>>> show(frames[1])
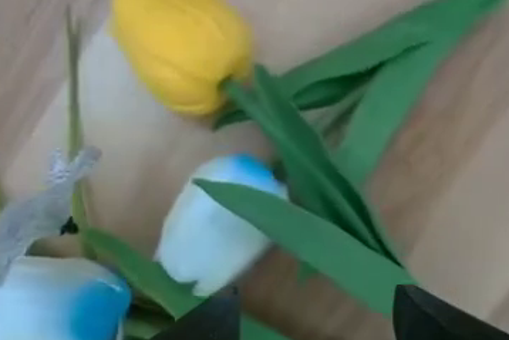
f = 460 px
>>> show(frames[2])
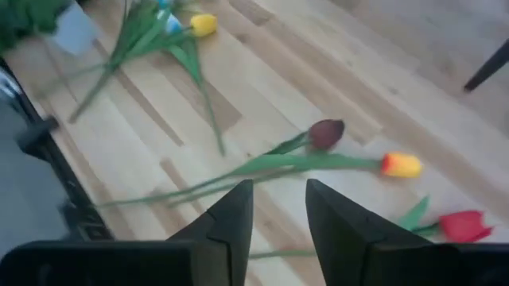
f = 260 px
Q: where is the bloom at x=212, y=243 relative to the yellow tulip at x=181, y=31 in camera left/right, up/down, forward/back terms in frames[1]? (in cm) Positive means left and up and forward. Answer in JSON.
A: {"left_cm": -0.9, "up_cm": -5.9, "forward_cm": 0.1}
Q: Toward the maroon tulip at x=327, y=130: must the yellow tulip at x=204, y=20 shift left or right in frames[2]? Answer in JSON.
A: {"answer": "right"}
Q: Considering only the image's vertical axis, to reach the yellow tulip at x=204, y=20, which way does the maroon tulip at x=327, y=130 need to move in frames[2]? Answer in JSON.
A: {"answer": "up"}
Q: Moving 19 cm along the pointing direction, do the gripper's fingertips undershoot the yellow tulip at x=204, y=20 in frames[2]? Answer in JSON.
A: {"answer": true}
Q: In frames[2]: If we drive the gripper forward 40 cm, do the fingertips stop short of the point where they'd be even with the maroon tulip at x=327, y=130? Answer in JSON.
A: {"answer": false}
